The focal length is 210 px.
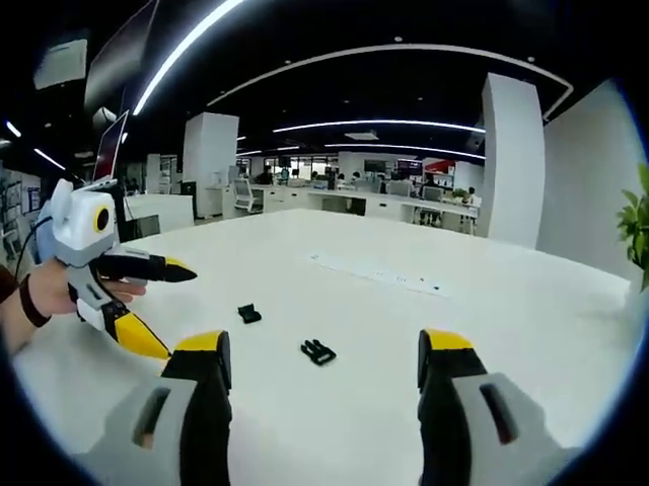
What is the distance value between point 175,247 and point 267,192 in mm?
2548

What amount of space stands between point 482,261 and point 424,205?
5.722ft

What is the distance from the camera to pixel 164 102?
2.686 meters

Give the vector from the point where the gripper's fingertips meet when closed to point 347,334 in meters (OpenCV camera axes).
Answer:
(0.012, 0.038, 0.073)

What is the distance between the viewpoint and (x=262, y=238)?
513 millimetres

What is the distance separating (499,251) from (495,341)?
49.8 cm

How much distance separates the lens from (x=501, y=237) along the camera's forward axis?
61.43 inches

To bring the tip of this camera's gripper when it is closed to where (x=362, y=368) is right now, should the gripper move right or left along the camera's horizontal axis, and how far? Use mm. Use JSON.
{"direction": "right", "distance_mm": 21}

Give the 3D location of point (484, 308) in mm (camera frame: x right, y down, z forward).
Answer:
(228, 95, 231)

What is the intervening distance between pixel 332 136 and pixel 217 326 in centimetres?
484.8

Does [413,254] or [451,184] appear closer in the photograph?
[413,254]

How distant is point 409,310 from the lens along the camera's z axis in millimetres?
243

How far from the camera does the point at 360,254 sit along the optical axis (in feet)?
1.426

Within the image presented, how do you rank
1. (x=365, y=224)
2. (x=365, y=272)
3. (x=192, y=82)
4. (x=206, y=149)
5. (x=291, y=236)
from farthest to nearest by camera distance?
(x=206, y=149) → (x=192, y=82) → (x=365, y=224) → (x=291, y=236) → (x=365, y=272)

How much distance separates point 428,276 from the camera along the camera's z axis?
1.106 ft

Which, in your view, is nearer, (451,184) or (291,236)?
(291,236)

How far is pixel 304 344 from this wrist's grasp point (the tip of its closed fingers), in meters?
0.076

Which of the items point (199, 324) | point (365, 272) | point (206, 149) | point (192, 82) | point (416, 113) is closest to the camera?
point (199, 324)

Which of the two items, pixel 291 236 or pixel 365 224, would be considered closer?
pixel 291 236

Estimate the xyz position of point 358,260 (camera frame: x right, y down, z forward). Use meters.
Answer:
(0.066, 0.036, 0.405)

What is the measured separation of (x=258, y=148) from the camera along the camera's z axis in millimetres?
4663

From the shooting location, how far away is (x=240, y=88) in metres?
2.929

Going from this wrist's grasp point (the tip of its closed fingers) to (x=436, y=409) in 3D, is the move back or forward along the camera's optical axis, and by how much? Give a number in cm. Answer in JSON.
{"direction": "back", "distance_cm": 7.4}

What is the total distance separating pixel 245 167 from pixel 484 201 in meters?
4.762

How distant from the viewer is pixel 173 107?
118.91 inches

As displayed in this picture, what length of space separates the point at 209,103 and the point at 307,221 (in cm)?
445.3

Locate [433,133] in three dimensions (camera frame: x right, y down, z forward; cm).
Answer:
(249.3, -247.7, 395.7)
